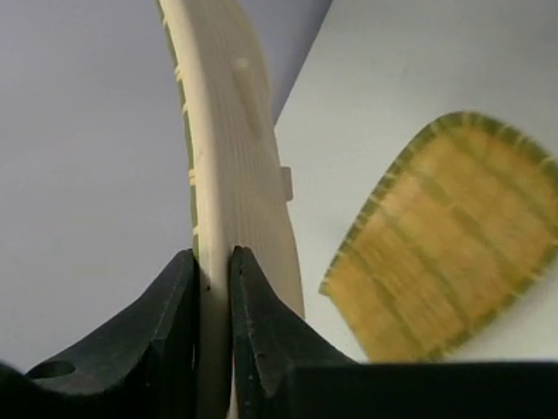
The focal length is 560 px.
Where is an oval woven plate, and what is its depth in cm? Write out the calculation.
Location: (453, 229)
Edge pixels: (353, 331), (537, 147)
Span in the image = √((537 − 353)² + (331 − 147)²) = 260 px
Actual span ≈ 20.2 cm
Distance = focal length × actual span ÷ span in the image = 560 × 20.2 ÷ 260 = 43.5 cm
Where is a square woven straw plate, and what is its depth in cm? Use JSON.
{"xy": [220, 101], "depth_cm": 14.4}
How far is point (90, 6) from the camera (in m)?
0.603
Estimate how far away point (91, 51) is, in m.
0.618
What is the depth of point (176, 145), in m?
0.694
